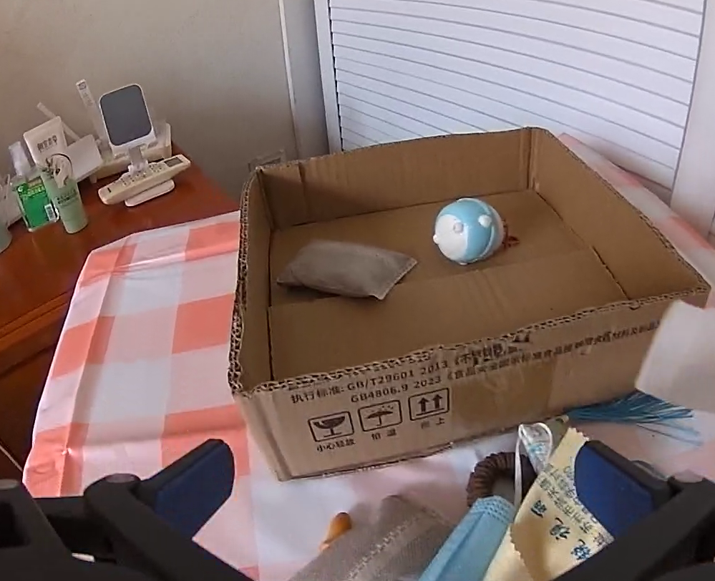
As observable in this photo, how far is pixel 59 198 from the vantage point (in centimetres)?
61.4

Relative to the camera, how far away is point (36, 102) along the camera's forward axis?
2.465 ft

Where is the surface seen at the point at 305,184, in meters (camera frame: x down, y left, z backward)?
(-0.089, 0.044, -0.438)

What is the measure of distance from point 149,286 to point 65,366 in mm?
103

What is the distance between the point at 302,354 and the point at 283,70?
833 mm

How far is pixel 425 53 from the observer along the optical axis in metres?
0.75

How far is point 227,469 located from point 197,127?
3.103ft

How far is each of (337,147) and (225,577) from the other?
1.08 meters

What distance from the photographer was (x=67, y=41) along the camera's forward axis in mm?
735

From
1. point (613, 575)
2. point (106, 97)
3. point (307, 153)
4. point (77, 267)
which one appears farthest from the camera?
point (307, 153)

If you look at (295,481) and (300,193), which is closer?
(295,481)

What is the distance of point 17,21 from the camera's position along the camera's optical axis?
2.171ft

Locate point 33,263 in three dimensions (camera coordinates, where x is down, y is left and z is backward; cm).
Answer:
(-4.0, 42.4, -60.3)

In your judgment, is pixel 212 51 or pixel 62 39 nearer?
pixel 62 39

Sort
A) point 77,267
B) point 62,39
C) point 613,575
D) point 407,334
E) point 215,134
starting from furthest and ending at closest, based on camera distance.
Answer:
point 215,134 → point 62,39 → point 77,267 → point 407,334 → point 613,575

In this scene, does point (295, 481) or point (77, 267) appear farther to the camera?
point (77, 267)

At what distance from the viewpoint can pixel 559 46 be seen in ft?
1.78

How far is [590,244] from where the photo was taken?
37.9 cm

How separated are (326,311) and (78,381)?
0.621 ft

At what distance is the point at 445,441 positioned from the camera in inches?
10.80

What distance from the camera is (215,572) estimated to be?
6.5 centimetres

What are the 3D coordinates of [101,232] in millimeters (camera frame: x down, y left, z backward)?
(-79, 335, -639)

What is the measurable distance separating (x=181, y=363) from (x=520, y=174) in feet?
1.08
